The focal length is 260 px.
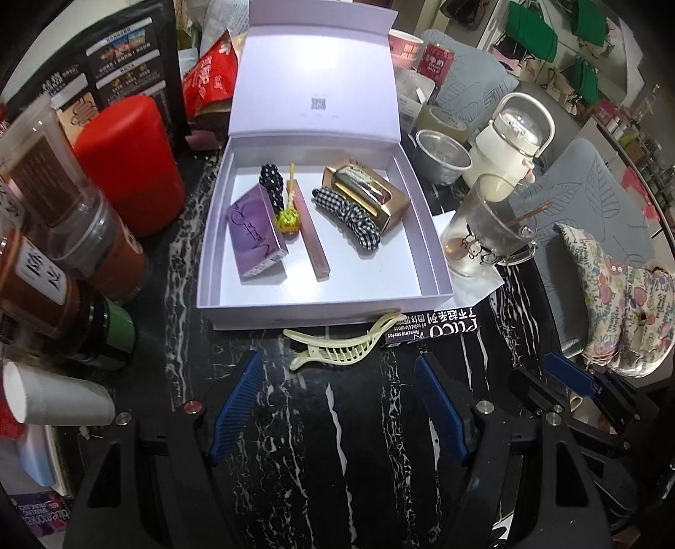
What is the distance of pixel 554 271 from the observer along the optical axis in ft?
1.339

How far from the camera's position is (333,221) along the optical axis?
0.293m

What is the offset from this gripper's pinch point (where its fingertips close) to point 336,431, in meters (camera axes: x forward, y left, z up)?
(0.077, 0.000, -0.097)

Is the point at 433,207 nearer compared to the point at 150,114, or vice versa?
the point at 150,114

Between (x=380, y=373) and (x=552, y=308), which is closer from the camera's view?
(x=380, y=373)

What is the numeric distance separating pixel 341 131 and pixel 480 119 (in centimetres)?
41.5

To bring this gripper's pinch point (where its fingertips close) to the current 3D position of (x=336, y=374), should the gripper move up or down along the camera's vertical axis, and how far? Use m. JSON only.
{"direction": "down", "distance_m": 0.047}

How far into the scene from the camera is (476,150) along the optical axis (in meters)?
0.317

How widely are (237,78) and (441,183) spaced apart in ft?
1.082

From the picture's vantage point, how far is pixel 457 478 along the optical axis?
19.7 centimetres

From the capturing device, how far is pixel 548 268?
42.2cm

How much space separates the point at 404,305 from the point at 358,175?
0.523 feet

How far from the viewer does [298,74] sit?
257mm

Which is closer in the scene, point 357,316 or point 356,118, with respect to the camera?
point 357,316

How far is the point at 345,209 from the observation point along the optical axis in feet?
0.893

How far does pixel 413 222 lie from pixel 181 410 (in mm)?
285

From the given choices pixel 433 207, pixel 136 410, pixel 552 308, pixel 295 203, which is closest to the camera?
pixel 136 410

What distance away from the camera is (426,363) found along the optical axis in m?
0.102

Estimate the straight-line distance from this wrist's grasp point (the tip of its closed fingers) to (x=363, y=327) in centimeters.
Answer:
12.5

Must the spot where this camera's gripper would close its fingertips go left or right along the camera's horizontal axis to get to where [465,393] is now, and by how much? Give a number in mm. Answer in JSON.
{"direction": "right", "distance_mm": 47}

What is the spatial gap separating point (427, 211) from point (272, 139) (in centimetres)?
20.4

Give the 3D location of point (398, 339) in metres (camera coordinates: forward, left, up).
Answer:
(0.233, -0.058, -0.050)

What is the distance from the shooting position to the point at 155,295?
0.228m

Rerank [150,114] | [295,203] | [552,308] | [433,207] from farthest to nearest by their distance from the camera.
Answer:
[552,308]
[433,207]
[295,203]
[150,114]

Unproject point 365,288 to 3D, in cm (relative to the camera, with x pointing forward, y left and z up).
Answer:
(26.6, -3.1, -0.3)

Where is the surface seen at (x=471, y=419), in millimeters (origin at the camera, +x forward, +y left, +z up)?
(67, -44, -43)

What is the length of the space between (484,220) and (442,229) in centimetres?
10.9
